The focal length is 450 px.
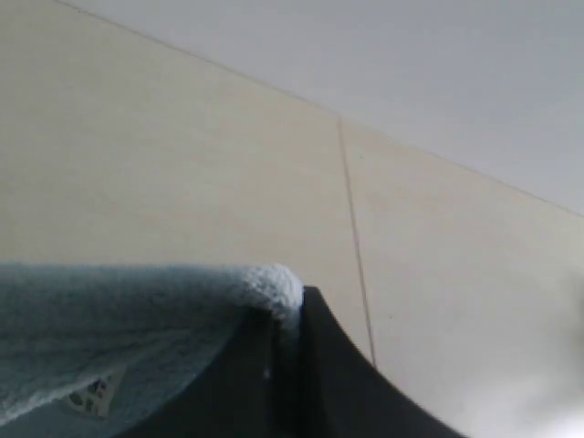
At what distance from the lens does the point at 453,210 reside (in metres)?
0.715

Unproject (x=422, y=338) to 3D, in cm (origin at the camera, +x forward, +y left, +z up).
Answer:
(55.1, -16.0, -16.9)

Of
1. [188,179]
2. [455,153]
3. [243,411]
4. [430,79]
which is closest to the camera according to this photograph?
[243,411]

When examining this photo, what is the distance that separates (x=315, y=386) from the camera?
75 millimetres

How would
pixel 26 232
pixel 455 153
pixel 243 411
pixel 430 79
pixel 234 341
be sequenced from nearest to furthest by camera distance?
pixel 243 411, pixel 234 341, pixel 26 232, pixel 430 79, pixel 455 153

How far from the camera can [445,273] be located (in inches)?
24.95

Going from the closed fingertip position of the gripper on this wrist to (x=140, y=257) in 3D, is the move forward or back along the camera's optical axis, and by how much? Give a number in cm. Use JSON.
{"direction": "forward", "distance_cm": 28.8}

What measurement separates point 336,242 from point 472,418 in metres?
0.259

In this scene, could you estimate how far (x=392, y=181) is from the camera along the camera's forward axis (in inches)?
26.24

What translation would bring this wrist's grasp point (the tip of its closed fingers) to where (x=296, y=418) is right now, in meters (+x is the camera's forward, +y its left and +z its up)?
(-0.023, -0.002, -0.015)

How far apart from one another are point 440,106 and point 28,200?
1.759 feet

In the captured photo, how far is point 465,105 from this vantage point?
657 millimetres

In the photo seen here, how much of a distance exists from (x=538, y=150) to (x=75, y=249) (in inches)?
28.00

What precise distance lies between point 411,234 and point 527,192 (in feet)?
1.225

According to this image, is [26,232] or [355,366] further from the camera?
[26,232]

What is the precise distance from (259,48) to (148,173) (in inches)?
8.73

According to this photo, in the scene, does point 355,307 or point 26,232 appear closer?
point 26,232

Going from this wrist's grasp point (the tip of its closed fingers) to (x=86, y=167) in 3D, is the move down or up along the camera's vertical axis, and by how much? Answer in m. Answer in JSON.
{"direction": "up", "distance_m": 0.062}

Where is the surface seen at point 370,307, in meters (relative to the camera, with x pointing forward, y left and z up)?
(0.528, -0.093, -0.127)

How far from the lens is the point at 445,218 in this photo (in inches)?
27.33

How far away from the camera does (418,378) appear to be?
519 mm

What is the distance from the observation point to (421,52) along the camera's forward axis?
570mm

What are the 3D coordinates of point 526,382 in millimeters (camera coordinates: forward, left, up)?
(616, -319, -249)

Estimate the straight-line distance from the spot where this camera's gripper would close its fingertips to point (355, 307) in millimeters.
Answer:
414

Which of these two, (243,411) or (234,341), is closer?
(243,411)

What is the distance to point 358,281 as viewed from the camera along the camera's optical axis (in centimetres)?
53.8

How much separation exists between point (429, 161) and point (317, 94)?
236mm
